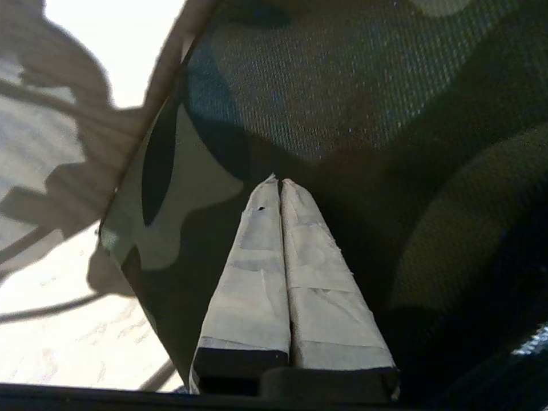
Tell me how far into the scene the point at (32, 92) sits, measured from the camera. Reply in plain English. The z-distance from the camera to the point at (32, 92) is 0.156 metres.
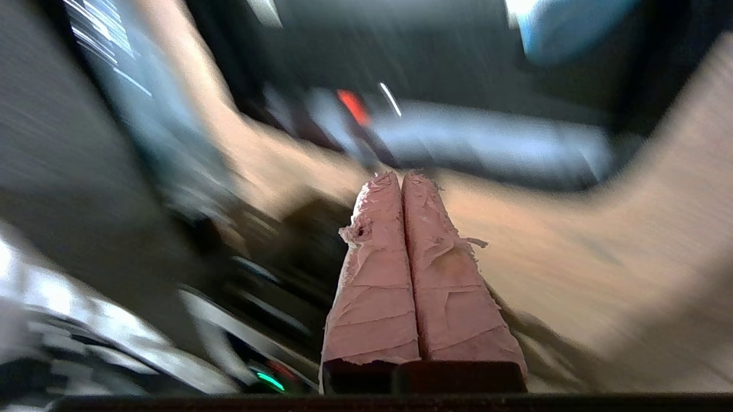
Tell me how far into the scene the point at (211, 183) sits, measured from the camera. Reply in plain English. The z-distance from the camera to the point at (211, 183) is 0.744 metres.
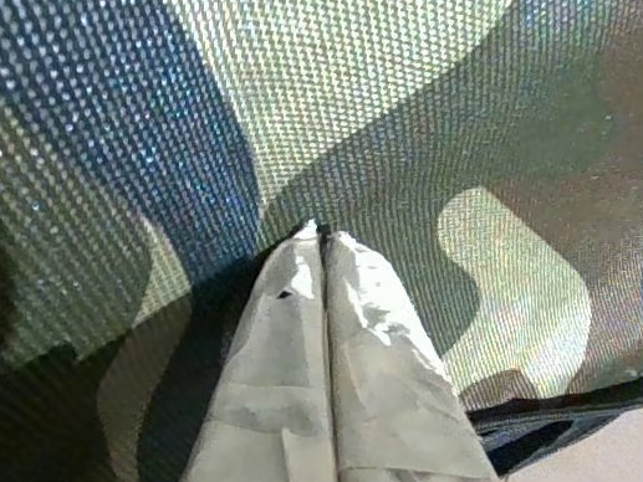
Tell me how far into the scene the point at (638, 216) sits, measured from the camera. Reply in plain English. The z-distance from the camera to the point at (638, 216) is 0.232 metres.
